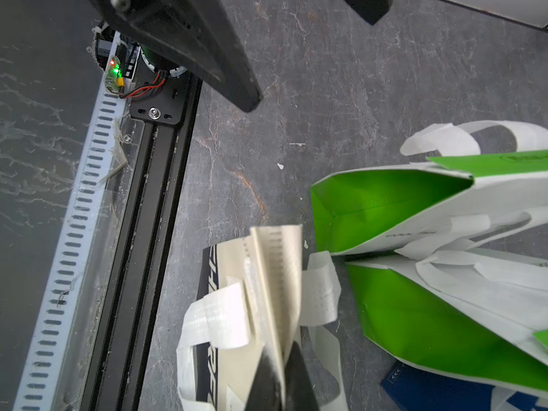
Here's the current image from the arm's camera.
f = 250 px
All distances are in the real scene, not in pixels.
Please give distance of the spot at (x=293, y=262) from the spot at (x=534, y=329).
151 millimetres or so.
Depth-wise, how much farther is the spot at (x=291, y=96) than the spot at (x=373, y=190)?
About 182 millimetres further away.
How far apart are the spot at (x=364, y=123) and the spot at (x=373, y=190) in real space, point to point?
About 229 millimetres, straight-line.
